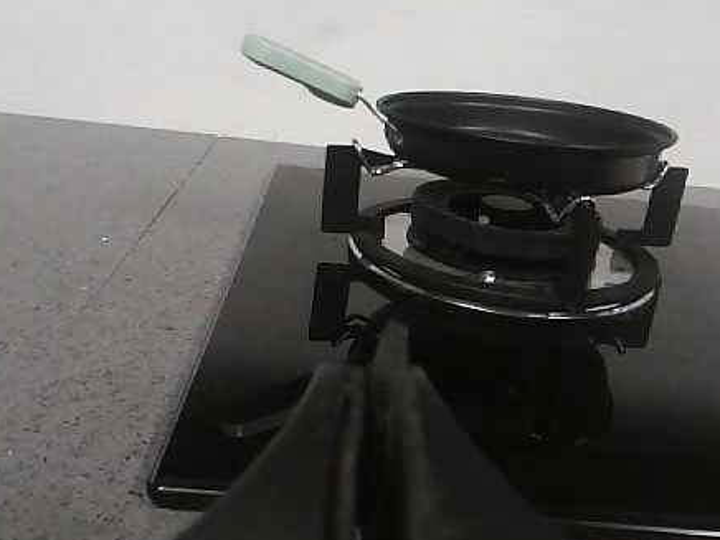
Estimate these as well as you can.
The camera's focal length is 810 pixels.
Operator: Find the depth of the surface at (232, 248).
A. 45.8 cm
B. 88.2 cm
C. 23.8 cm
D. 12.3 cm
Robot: A
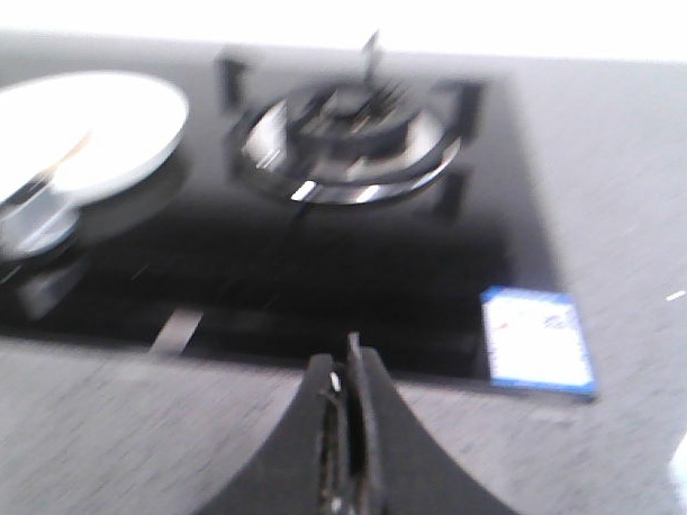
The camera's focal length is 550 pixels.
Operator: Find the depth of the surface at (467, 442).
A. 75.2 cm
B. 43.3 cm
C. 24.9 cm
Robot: C
